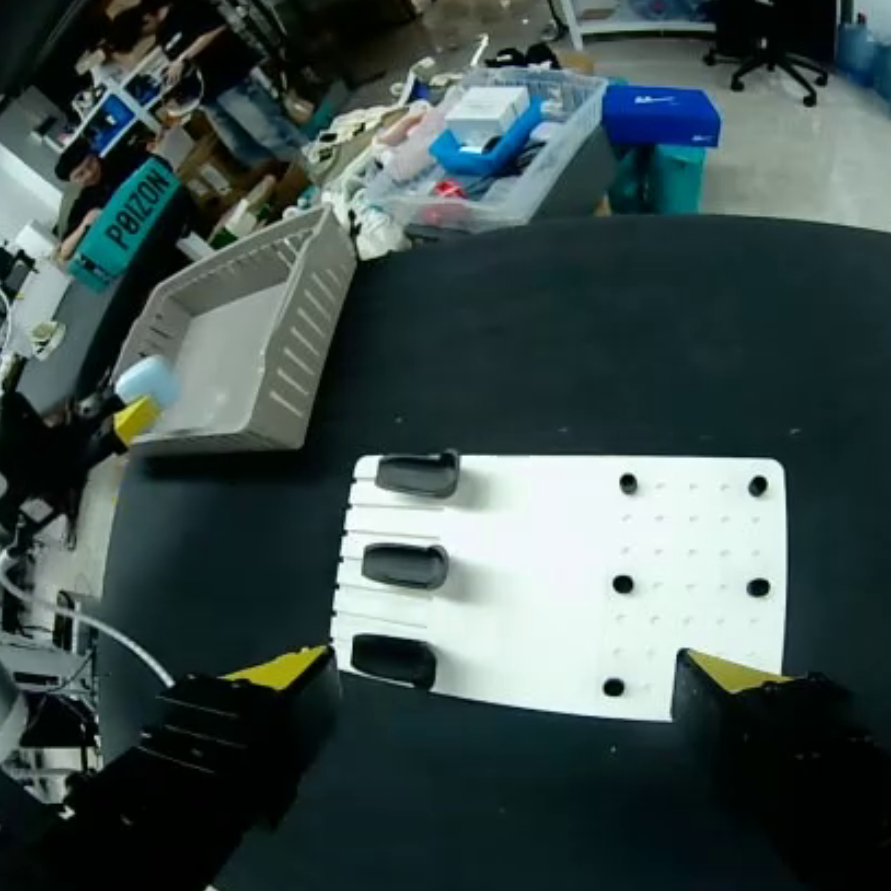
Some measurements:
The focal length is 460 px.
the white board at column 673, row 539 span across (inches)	6
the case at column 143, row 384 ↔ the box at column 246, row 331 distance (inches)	9
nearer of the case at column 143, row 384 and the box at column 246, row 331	case
